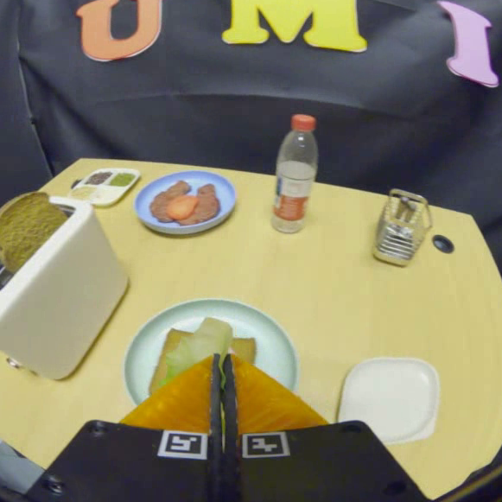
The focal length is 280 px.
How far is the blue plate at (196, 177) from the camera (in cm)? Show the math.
Real size ≈ 20.9 cm
Edge pixels: (136, 211), (235, 194)
Size in the image = √((235 - 136)² + (211 - 194)²) = 100 px
Distance = focal length · real size / size in the image = 280 · 20.9 / 100 = 58.5 cm
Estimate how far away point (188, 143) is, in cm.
77.8
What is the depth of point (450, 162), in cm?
58.8
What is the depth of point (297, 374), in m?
0.269
